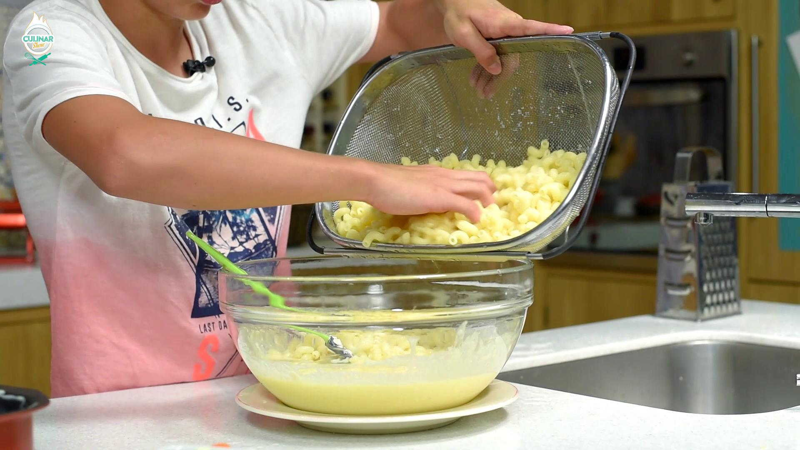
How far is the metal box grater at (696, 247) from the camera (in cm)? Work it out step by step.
Opposite edges: (698, 146), (698, 321)
Physical size ≈ 29.5 cm
Size in the image = 321 - 146 = 175 px
Focal length ≈ 860 px
Depth = focal length · physical size / size in the image = 860 · 29.5 / 175 = 145.0 cm
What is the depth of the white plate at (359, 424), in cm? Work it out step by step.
Opposite edges: (237, 403), (518, 397)
Physical size ≈ 26.4 cm
Size in the image = √((518 - 237)² + (403 - 397)²) = 281 px
Depth = focal length · physical size / size in the image = 860 · 26.4 / 281 = 80.8 cm
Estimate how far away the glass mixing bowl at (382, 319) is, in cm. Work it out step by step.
Opposite edges: (218, 300), (533, 300)
Physical size ≈ 29.3 cm
Size in the image = 533 - 218 = 315 px
Depth = focal length · physical size / size in the image = 860 · 29.3 / 315 = 80.0 cm
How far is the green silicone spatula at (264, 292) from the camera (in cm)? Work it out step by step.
Opposite edges: (186, 234), (351, 357)
Physical size ≈ 19.4 cm
Size in the image = √((351 - 186)² + (357 - 234)²) = 206 px
Depth = focal length · physical size / size in the image = 860 · 19.4 / 206 = 81.0 cm
